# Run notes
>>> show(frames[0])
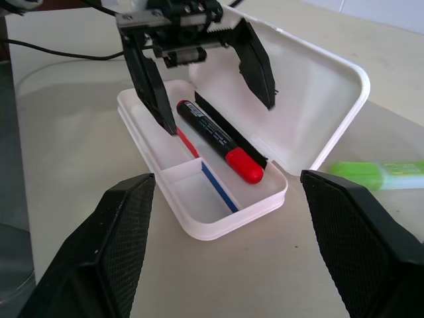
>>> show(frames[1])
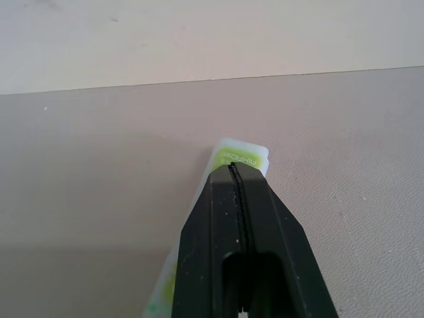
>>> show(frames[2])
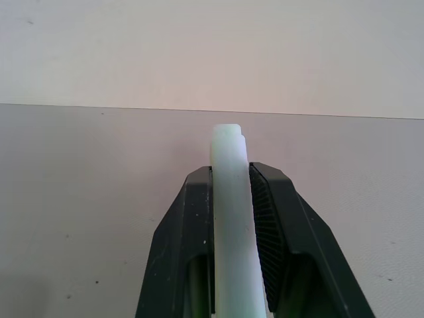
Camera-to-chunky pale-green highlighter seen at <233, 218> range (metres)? 0.087 metres
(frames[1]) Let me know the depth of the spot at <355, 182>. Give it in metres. 0.107 metres
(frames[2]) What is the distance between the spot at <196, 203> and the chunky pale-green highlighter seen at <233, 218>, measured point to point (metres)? 0.023 metres
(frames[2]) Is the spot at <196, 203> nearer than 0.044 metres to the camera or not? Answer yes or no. no
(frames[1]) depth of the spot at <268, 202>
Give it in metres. 0.066 metres
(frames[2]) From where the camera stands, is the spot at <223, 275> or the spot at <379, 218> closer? the spot at <223, 275>
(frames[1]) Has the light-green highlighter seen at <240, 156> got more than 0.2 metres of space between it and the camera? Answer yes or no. no
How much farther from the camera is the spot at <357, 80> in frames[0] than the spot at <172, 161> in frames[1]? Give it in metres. 0.052 metres
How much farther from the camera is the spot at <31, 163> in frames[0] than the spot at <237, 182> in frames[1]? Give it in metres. 0.165 metres
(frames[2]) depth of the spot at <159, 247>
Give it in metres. 0.061 metres
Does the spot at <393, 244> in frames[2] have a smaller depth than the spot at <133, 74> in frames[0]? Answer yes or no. yes
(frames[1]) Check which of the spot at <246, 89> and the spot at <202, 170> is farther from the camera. the spot at <246, 89>
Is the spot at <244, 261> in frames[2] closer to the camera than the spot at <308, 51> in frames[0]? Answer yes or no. yes
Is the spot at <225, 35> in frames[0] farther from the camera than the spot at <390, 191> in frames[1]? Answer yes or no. yes
